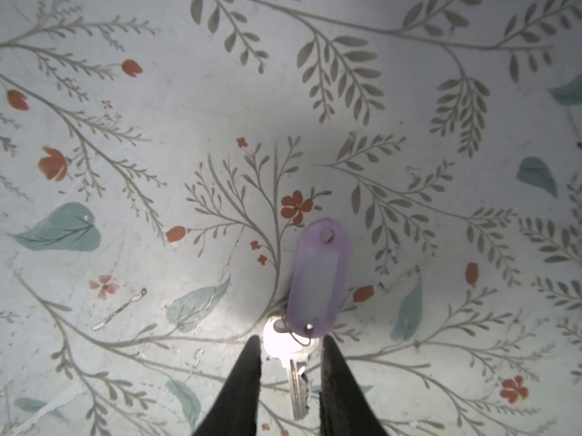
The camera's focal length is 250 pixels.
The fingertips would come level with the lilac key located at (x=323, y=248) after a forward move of 26 millimetres.
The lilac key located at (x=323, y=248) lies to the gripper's right.
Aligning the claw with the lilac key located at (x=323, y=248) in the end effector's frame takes 12 millimetres right and 27 millimetres up.
